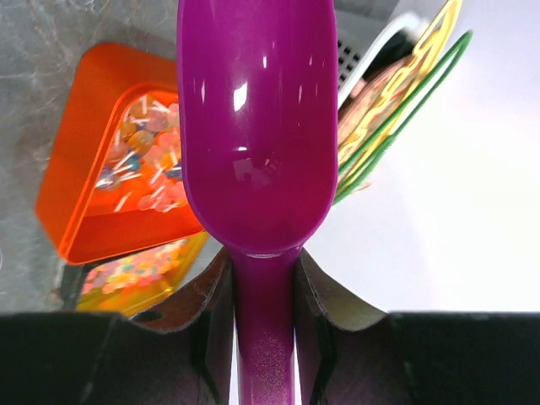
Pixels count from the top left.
camera-to-spot at 503,173 distance: 0.461 m.
the spot at 244,354 z distance from camera: 0.127 m.
the spot at 511,20 range from camera: 0.406 m.
depth reading for the spot at 423,120: 0.509 m.
distance from camera to the spot at 490,29: 0.421 m.
the spot at 387,91 z-depth: 0.353 m.
viewer distance to the spot at 254,110: 0.118 m.
